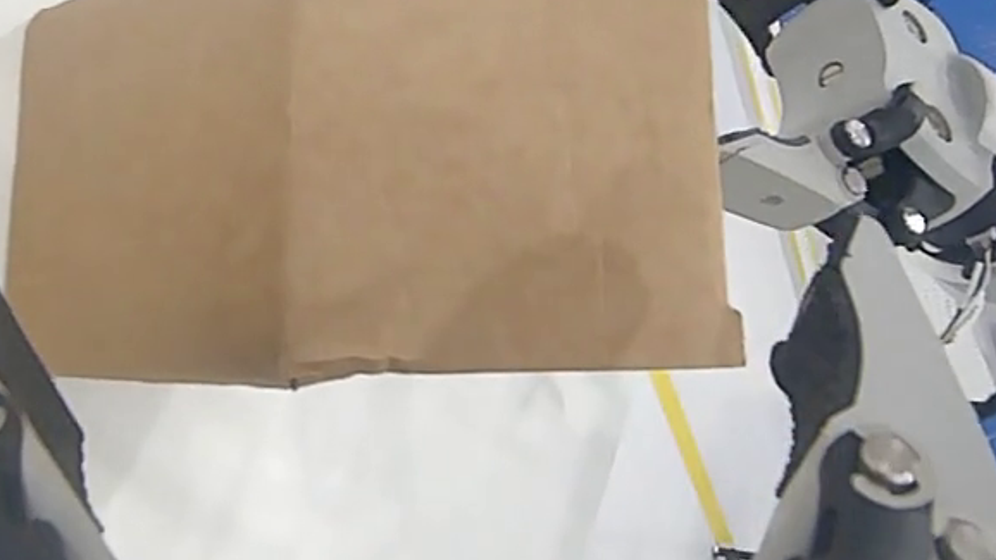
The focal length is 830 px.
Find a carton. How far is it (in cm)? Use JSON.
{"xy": [354, 123], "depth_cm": 13.7}
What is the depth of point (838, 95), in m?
0.244
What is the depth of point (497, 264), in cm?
13.8
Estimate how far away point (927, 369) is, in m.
0.097
